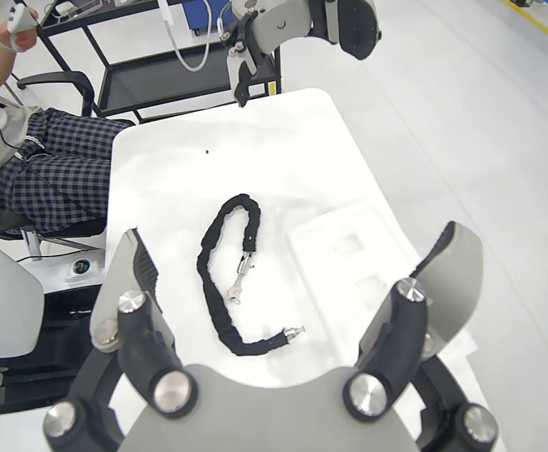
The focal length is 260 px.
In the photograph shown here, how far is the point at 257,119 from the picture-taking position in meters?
0.683

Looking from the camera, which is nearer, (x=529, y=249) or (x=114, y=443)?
(x=114, y=443)

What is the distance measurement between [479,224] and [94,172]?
1.557 m

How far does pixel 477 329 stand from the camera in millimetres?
975

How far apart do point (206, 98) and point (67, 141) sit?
1.008 metres

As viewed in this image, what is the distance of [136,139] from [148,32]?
2.195m

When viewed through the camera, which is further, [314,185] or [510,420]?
[510,420]

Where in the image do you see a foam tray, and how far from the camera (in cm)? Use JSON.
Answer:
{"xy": [322, 259], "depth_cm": 46.7}

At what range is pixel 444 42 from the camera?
1.845 meters

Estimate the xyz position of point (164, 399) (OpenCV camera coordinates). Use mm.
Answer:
(-24, 37, 56)

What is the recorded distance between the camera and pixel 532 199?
1.207 m

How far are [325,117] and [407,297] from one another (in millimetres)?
676

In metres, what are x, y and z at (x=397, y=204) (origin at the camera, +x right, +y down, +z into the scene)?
(0.602, -0.104, 1.247)

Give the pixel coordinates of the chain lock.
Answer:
[203, 269]

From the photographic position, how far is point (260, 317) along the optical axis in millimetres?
468

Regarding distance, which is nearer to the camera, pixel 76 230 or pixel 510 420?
pixel 76 230

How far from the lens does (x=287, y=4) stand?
0.217 m

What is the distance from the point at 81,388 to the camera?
74 millimetres

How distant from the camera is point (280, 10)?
22.0cm
